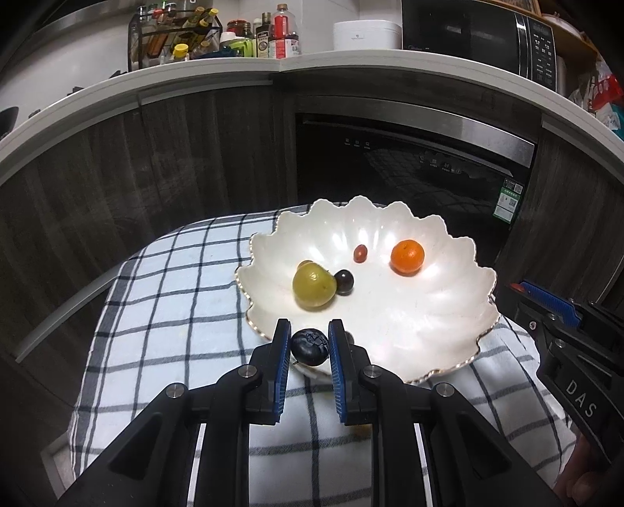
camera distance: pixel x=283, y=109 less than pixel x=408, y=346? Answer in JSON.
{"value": false}
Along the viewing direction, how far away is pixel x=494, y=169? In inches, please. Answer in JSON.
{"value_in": 12.9}
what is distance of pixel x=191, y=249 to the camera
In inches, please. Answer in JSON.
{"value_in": 14.6}
